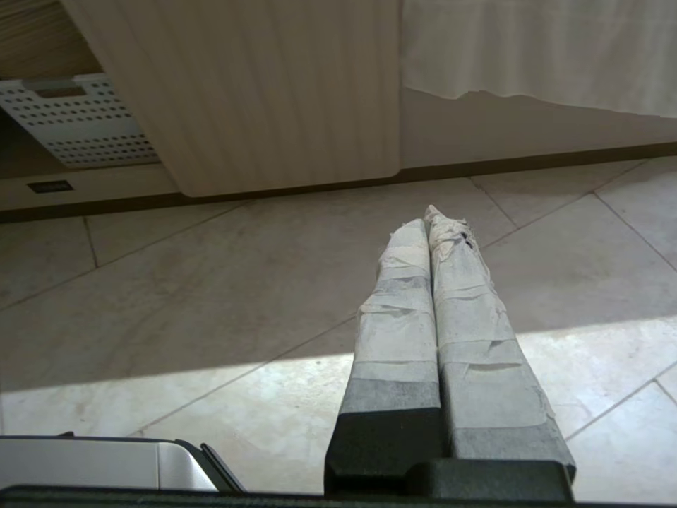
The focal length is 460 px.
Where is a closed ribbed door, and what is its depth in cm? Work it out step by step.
Position in the image: (255, 90)
Endpoints: (121, 97), (399, 97)
Apparent span = 399 - 121 = 278 px
Physical span ≈ 41.8 cm
Distance = focal length · physical span / apparent span = 460 · 41.8 / 278 = 69.2 cm
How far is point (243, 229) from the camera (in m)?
0.894
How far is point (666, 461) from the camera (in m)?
0.654
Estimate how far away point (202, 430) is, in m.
0.691
